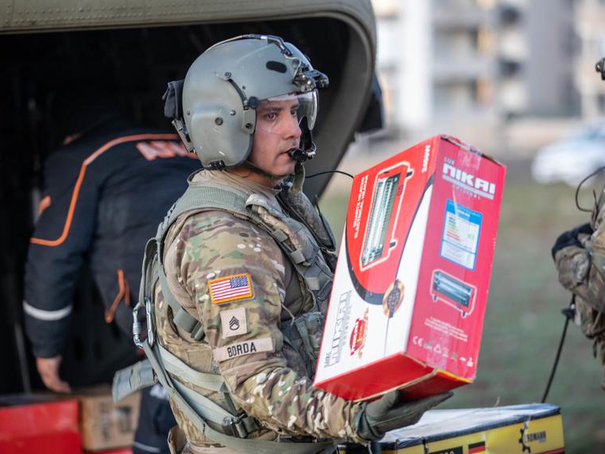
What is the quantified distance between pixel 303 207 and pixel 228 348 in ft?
2.39

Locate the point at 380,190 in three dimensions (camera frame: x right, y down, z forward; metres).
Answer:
(0.21, -0.10, 2.81)

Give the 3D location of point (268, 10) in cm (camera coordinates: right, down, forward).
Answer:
(-14, -93, 438)

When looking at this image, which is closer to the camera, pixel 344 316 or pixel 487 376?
pixel 344 316

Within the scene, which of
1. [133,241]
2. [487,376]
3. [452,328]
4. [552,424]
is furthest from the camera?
[487,376]

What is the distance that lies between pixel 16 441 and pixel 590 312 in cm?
279

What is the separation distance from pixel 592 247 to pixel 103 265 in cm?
231

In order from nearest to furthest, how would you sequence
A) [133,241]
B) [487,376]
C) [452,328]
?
[452,328], [133,241], [487,376]

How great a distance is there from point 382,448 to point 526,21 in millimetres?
61792

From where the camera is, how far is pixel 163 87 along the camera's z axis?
18.5ft

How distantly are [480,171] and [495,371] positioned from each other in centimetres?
593

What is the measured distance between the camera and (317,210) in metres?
3.53

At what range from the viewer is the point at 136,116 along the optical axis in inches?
231

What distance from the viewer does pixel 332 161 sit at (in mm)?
5061

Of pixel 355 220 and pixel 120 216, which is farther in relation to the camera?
pixel 120 216

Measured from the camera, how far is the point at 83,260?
4976 millimetres

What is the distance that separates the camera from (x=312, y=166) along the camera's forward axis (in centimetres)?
509

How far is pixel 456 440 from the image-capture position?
3.40 meters

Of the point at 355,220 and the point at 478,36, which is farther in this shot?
the point at 478,36

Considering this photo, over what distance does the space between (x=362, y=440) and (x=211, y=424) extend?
0.61 m

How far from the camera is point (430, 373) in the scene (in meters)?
2.42

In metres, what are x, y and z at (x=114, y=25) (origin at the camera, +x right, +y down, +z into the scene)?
(-0.78, -0.83, 4.23)

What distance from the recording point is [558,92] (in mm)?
63151
